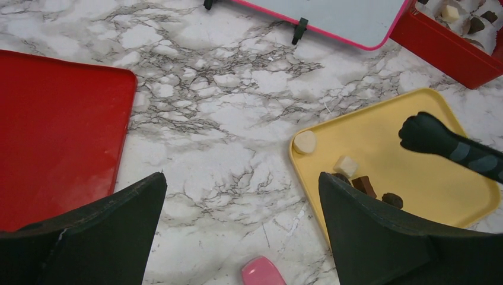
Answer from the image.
- How far does the camera sit from the tray at column 449, row 195 (cm)?
- 39.7cm.
- I need to know whether the brown chocolate at column 363, row 179 is less than 10cm from the hand's fingertips. Answer yes or no.
- No.
- Estimate the distance from the camera to the marble at column 236, row 88. (Unit: cm)
- 38.6cm.
- Is the tray at column 449, row 195 leftward or rightward of the gripper?
- Right.
